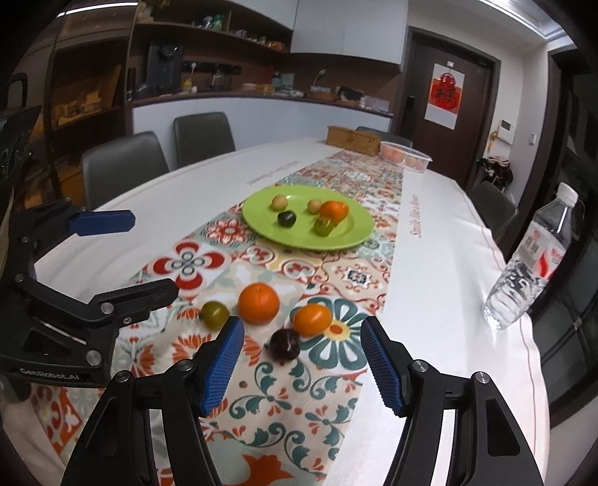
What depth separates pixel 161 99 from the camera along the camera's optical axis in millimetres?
730

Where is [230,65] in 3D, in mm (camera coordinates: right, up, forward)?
(-598, 1578, 1335)

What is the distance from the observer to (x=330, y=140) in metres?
1.012

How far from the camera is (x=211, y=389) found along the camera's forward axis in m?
0.069

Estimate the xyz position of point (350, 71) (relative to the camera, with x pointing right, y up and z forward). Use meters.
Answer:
(0.448, 1.762, 1.622)

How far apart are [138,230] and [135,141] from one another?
2.179 feet

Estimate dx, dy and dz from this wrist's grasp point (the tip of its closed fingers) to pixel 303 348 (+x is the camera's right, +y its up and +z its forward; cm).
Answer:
(0.0, -4.6, 7.0)

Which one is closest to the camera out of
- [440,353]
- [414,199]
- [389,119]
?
[440,353]

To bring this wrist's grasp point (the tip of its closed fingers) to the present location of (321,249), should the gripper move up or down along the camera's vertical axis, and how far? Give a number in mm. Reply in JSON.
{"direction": "up", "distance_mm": 47}

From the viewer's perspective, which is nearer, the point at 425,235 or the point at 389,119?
the point at 425,235

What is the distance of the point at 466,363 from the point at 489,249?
1.202ft

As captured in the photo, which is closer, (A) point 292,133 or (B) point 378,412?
(B) point 378,412

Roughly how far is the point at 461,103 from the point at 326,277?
8.133 feet

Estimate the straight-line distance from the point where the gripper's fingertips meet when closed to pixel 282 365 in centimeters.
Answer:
8.0

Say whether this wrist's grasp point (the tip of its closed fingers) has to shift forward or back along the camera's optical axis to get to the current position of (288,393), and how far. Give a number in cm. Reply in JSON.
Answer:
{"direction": "forward", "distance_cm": 3.3}

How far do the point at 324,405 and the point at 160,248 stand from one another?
0.285 metres

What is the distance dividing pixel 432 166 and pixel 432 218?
6.604ft

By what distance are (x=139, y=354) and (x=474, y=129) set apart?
270.0 centimetres

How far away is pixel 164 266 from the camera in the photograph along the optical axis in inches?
10.10

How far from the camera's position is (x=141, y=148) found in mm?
678

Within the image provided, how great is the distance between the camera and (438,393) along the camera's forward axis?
0.191 feet

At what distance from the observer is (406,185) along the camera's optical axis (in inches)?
26.46

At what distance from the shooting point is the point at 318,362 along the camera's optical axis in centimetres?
18.9

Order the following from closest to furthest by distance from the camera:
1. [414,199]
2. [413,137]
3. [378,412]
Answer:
[378,412]
[414,199]
[413,137]

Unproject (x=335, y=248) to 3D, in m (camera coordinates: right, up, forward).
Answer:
(0.042, 0.011, 0.296)

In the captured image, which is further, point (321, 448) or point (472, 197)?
point (472, 197)

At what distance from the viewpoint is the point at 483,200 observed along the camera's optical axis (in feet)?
2.044
